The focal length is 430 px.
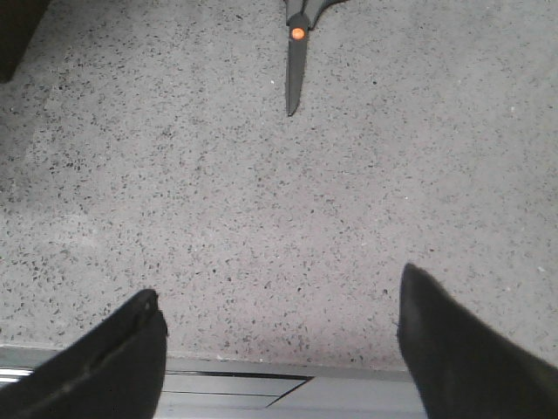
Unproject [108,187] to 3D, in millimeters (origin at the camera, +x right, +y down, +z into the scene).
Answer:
(-106, -8, 271)

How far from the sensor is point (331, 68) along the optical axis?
13.64 inches

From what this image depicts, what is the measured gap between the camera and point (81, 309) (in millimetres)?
235

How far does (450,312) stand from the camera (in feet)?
0.307

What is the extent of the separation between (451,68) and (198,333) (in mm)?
293

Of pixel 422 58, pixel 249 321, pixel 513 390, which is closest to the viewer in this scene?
pixel 513 390

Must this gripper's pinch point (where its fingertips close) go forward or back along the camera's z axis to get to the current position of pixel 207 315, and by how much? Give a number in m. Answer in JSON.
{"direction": "forward", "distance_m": 0.125}

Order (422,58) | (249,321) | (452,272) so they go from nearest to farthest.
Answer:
1. (249,321)
2. (452,272)
3. (422,58)

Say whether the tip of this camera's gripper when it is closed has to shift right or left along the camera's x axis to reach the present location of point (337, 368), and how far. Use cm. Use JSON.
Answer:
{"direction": "right", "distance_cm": 3.1}

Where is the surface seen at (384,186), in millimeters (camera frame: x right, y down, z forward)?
(75, -9, 298)

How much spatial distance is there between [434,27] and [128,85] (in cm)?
26.9

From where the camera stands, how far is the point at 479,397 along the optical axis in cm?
7.6

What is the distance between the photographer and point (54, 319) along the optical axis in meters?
0.231

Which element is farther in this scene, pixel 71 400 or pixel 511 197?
pixel 511 197

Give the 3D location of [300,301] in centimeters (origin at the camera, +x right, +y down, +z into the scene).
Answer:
(1.4, 6.0, 25.2)

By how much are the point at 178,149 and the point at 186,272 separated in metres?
0.087

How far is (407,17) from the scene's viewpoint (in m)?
0.390

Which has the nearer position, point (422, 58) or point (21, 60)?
point (21, 60)

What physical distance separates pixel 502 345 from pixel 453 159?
257 mm

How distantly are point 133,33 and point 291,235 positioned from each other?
205 millimetres

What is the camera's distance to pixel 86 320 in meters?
0.232

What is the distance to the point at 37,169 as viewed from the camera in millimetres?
271

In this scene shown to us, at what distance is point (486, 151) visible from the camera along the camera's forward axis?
324 millimetres

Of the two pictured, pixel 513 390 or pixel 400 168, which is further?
pixel 400 168

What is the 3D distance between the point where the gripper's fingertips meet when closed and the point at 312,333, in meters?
0.136

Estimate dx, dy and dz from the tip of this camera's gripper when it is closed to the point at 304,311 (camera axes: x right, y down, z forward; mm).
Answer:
(14, 33, 133)

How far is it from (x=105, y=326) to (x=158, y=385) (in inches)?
1.03
